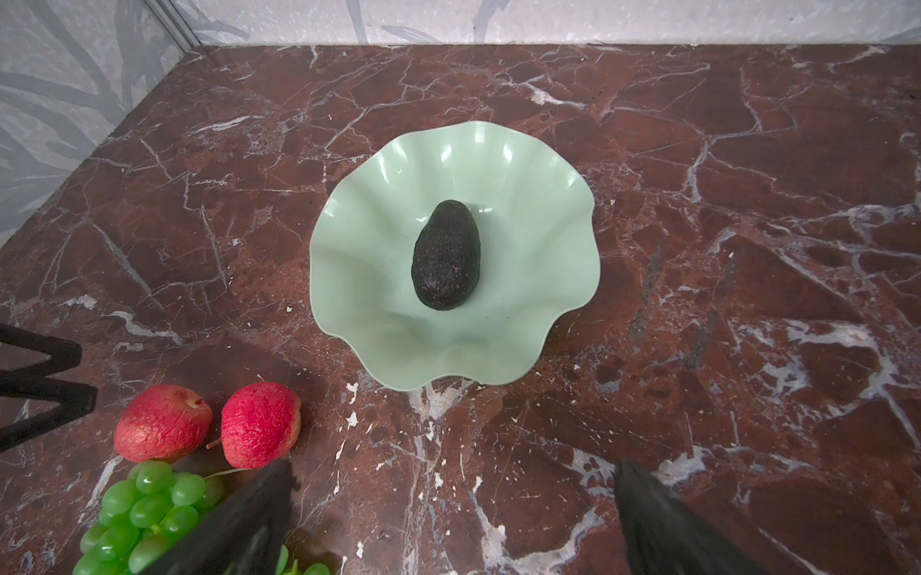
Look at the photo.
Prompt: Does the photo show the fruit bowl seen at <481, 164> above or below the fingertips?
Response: Above.

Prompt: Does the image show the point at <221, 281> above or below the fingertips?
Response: Above.

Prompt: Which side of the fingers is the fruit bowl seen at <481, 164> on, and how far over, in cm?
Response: Right by 3.4 cm.

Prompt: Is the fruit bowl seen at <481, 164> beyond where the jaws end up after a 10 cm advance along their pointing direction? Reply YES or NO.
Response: YES.

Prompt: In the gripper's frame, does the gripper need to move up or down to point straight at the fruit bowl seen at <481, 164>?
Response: Up.

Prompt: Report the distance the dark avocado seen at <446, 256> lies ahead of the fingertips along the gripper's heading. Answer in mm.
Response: 171 mm.

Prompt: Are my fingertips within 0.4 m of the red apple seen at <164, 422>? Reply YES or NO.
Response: YES.

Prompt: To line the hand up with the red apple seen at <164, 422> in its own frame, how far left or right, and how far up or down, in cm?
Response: Left by 20.7 cm, down by 10.2 cm.

